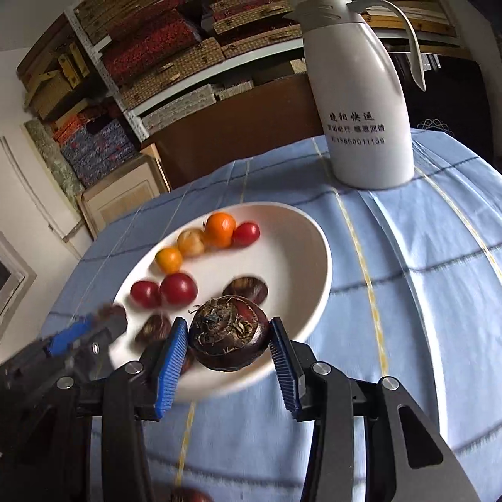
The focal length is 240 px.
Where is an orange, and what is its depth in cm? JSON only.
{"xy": [219, 229], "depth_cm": 28.3}
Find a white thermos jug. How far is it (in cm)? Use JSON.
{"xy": [365, 116], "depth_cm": 21.1}
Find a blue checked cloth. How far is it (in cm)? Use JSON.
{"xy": [431, 300], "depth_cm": 14.5}
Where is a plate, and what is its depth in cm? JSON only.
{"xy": [290, 255], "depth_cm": 24.6}
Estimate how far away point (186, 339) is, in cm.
11.5
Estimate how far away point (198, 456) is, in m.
0.141
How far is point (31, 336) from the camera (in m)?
0.879
